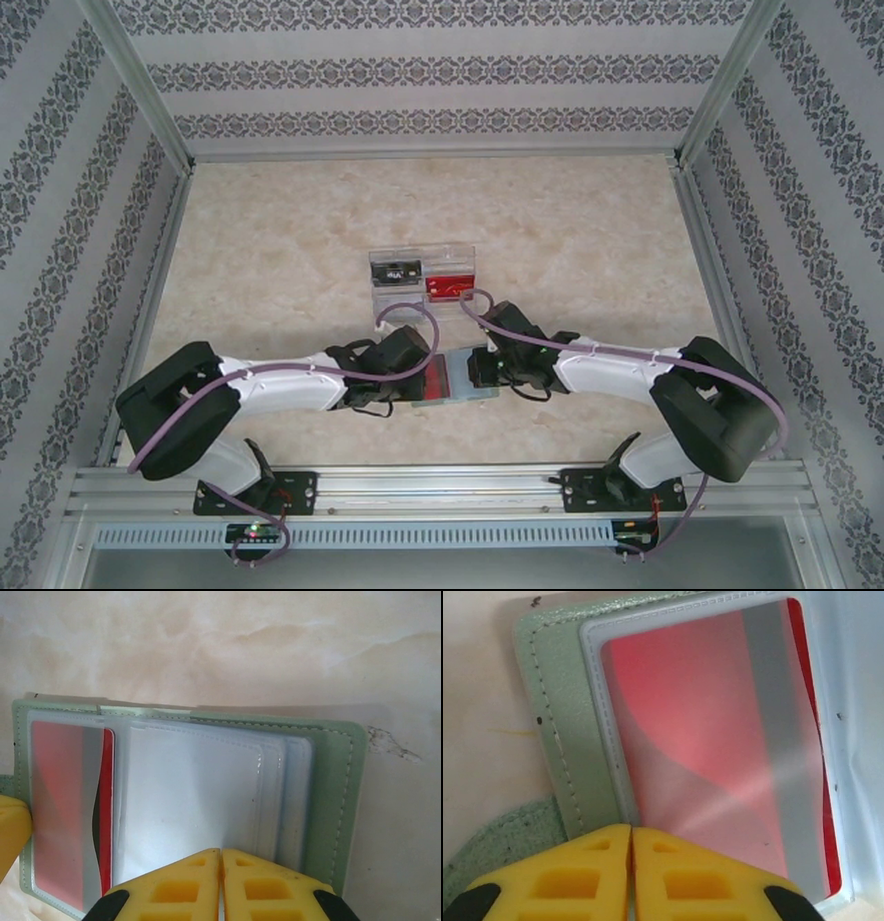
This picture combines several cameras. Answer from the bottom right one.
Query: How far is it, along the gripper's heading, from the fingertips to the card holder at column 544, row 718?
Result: 9 mm
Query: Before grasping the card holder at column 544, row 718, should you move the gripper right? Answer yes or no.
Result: no
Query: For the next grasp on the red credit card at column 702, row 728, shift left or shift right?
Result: right
